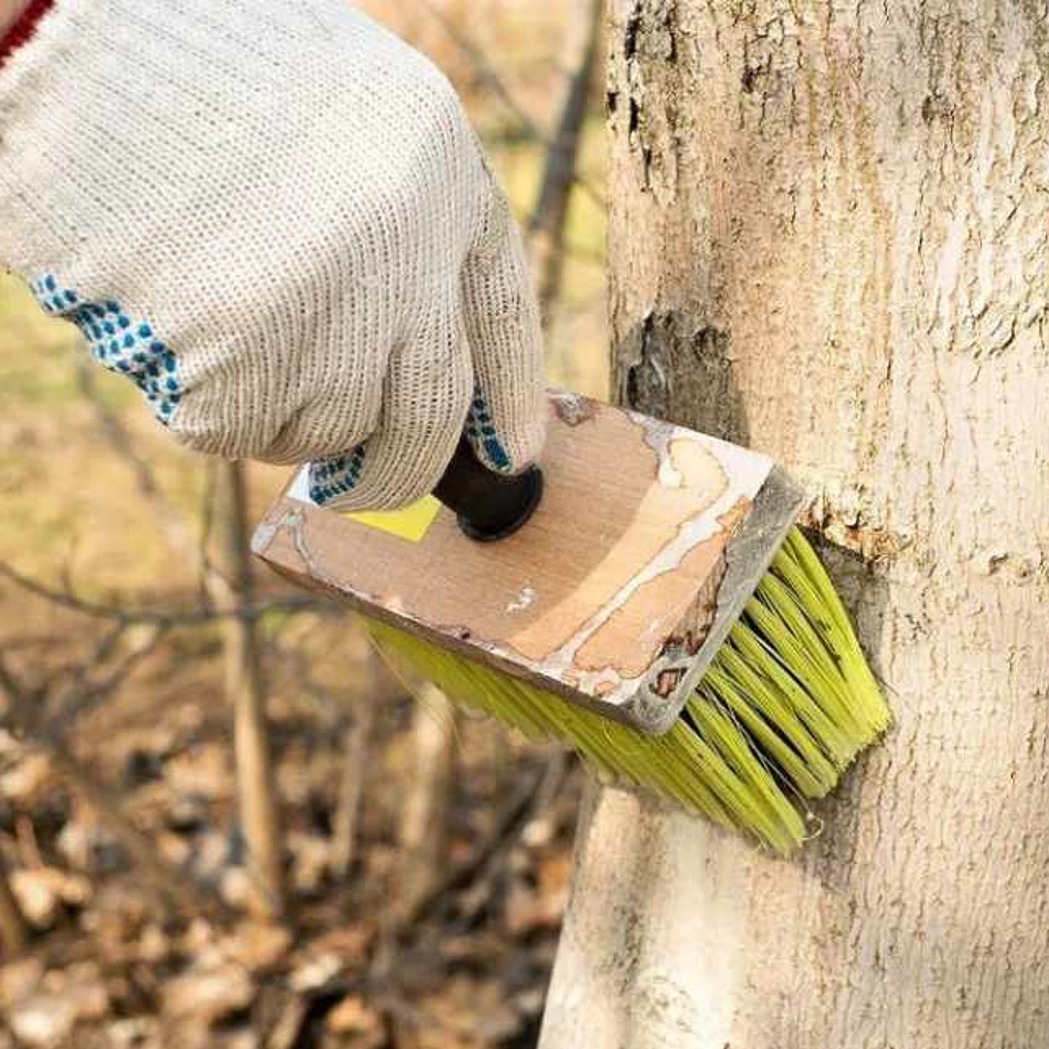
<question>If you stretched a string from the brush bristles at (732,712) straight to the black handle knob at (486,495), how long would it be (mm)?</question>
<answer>Roughly 79 millimetres</answer>
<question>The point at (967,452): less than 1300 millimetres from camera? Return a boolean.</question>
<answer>True</answer>
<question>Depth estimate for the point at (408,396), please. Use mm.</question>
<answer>Roughly 570 millimetres</answer>
